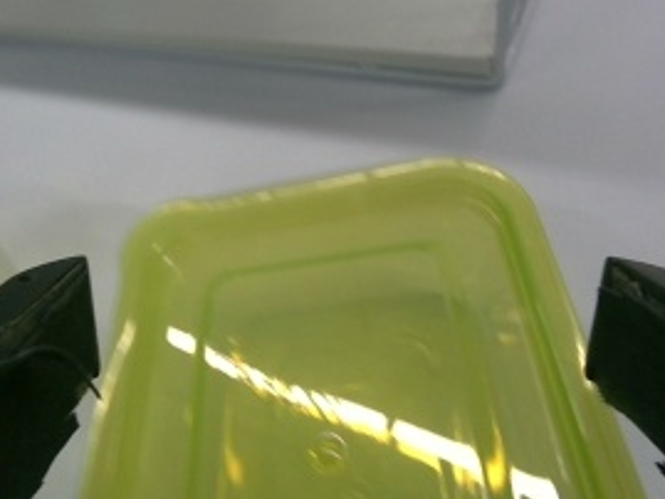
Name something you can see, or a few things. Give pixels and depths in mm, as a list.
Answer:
- green rectangular lid [352, 369]: 175 mm

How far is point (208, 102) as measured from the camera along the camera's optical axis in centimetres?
27.1

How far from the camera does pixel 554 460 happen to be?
5.94 inches

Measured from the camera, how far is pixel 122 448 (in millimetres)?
172

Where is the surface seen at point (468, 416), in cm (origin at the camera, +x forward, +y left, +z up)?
(16.1, -4.0, -4.9)

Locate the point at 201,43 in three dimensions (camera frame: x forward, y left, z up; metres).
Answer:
(0.283, 0.071, 0.111)

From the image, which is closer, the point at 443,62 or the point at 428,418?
the point at 428,418

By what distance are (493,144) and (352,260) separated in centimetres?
7.7

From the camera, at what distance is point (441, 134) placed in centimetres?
23.0

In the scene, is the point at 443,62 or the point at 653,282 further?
the point at 443,62

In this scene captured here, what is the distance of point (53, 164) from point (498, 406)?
0.24 m

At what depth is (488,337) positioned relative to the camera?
17.5 centimetres

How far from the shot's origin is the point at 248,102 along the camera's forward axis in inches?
10.44

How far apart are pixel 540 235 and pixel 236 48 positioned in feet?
0.59

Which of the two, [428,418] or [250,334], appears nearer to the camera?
[428,418]

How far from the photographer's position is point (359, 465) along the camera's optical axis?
0.517 feet

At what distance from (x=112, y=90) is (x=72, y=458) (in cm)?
20.6

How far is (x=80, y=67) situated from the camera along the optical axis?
317 mm
